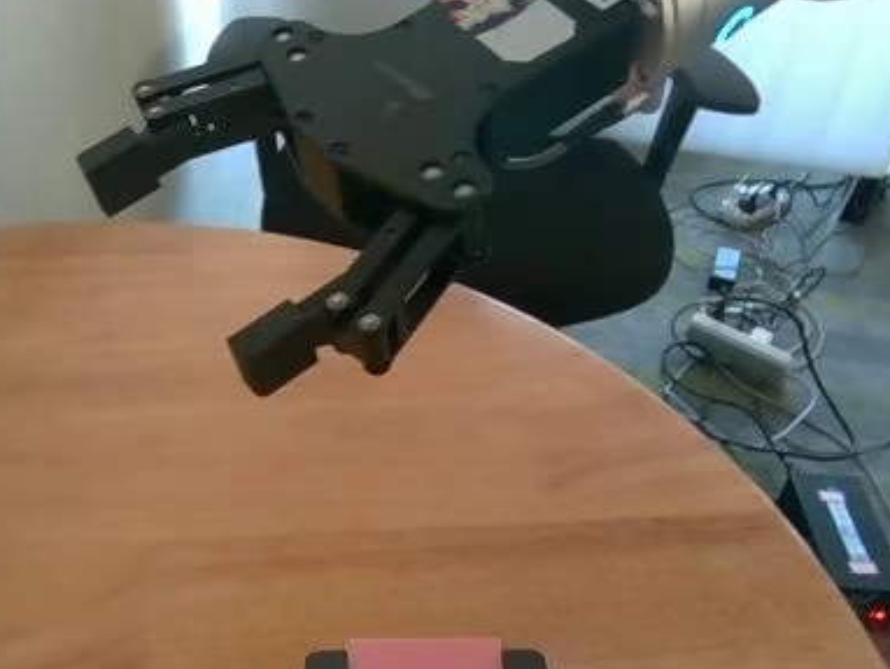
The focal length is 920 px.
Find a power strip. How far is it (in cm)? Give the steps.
Location: (760, 362)
Edge pixels: (688, 330), (791, 372)
Apparent size = √((791 − 688)² + (372 − 330)²) = 111 px
Physical size ≈ 18.6 cm
Depth = focal length × physical size ÷ apparent size = 920 × 18.6 ÷ 111 = 154.2 cm
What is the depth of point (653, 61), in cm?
26.3
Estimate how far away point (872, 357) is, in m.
1.68
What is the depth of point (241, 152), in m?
1.42
